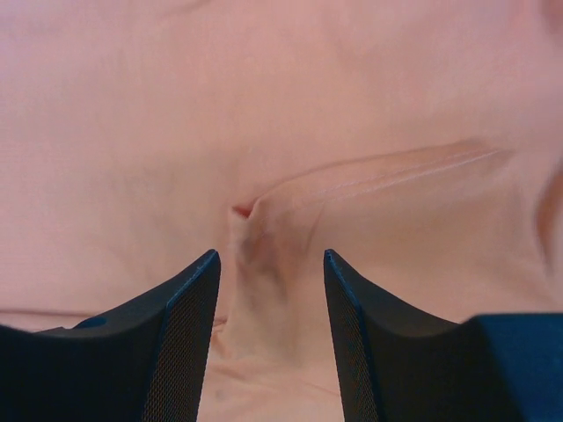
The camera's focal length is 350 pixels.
Of the two, point <524, 274> and point <340, 345>, which one is farther back? Answer in a sentence.
=> Ranking point <524, 274> and point <340, 345> by depth, the farther comes out as point <524, 274>.
Guess how far point <57, 229> is from the lens. No need to be exact. Answer in a sentence.
=> In this image, the depth of point <57, 229> is roughly 8 in.
How far into the scene is point <46, 163>, counting from the camera? No need to be exact. Tell me briefly.
=> The scene depth at point <46, 163> is 8 in.
